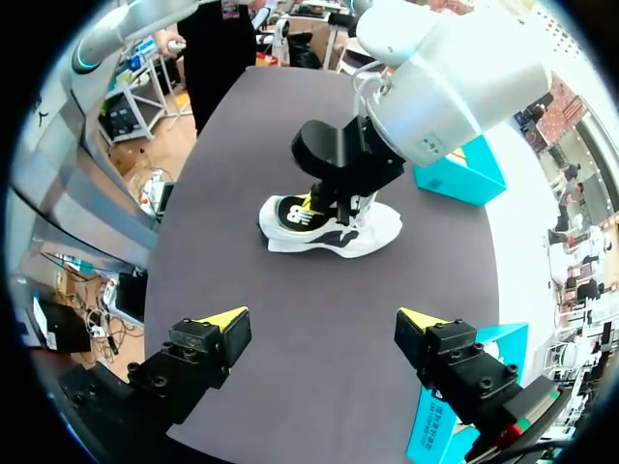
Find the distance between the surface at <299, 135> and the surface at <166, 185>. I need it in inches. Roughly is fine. 40
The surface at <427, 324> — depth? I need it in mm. 84
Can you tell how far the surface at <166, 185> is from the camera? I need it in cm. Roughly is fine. 80
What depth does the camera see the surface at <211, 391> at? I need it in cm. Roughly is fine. 28
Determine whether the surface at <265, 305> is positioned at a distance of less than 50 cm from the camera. Yes
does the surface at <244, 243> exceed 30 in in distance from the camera No
